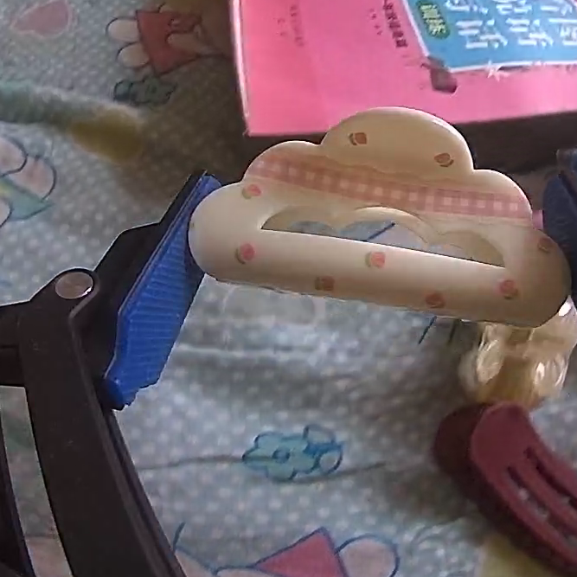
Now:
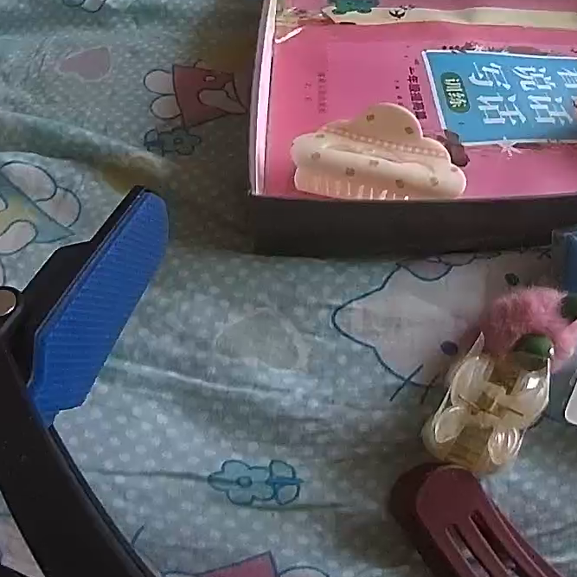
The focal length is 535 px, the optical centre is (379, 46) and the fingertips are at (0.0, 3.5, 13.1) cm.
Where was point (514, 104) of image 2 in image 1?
[493, 27]
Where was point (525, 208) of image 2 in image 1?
[522, 129]
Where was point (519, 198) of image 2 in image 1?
[513, 119]
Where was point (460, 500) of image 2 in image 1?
[513, 439]
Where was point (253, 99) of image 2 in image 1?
[231, 38]
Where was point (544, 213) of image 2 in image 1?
[542, 134]
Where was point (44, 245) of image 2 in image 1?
[22, 221]
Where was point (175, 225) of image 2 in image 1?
[159, 180]
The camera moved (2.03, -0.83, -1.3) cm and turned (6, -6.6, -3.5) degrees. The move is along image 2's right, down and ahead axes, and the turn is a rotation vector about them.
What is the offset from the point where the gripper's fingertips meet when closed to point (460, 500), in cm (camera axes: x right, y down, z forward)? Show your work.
Same point in image 1: (513, 439)
Lens distortion: significant, but it mostly cancels in the depth
Without the rotation = (513, 439) rotated by (-6, 6.6, 3.5) degrees = (567, 561)
Shift in x = 567 - 460 = 107 px
Pixels from centre = 567 - 379 = 188 px
Depth = (focal length × move right - pixels from centre × move ahead) / shift = (535 × 2.03 - 188 × (-1.3)) / 107 = (1086.05 - (-244.4)) / 107 = 1330.45 / 107 = 12.4 cm
Right of the camera ≈ 2.6 cm
Down from the camera ≈ 14.7 cm
From the fingertips = (right, down, depth) - fingertips = (2.6, 14.7, 12.4) - (0.0, 3.5, 13.1) = (2.6, 11.2, -0.7) cm
Would closing now pinch that exact spot? no
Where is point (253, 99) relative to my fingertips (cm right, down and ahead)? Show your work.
Same point in image 1: (231, 38)
Lens distortion: small
Without the rotation = (231, 38) rotated by (-6, 6.6, 3.5) degrees = (294, 87)
Shift in x = 294 - 253 = 41 px
Pixels from centre = 294 - 379 = -85 px
Depth = (focal length × move right - pixels from centre × move ahead) / shift = (535 × 2.03 - (-85) × (-1.3)) / 41 = (1086.05 - 110.5) / 41 = 975.55 / 41 = 23.8 cm
Right of the camera = (x - centre x) × depth / focal length = (253 - 379) × 23.8 / 535 = -5.6 cm
Down from the camera = (y - centre y) × depth / focal length = (99 - 46) × 23.8 / 535 = 2.4 cm
From the fingertips = (right, down, depth) - fingertips = (-5.6, 2.4, 23.8) - (0.0, 3.5, 13.1) = (-5.6, -1.1, 10.7) cm
Would closing now pinch that exact spot? no
